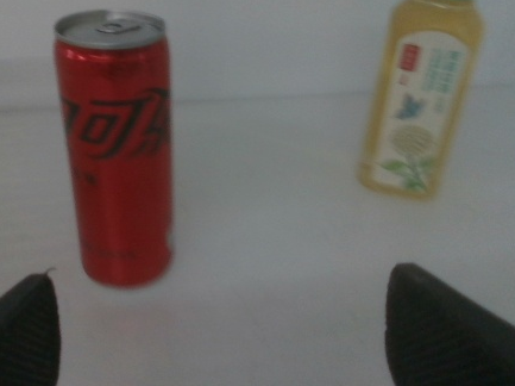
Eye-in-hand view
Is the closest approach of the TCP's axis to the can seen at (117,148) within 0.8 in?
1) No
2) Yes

1

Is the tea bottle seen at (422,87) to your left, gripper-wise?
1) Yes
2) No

2

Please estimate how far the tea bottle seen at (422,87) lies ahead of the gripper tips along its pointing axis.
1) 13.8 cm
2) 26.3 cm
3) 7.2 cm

2

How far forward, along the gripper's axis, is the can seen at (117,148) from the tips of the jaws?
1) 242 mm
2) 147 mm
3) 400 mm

2

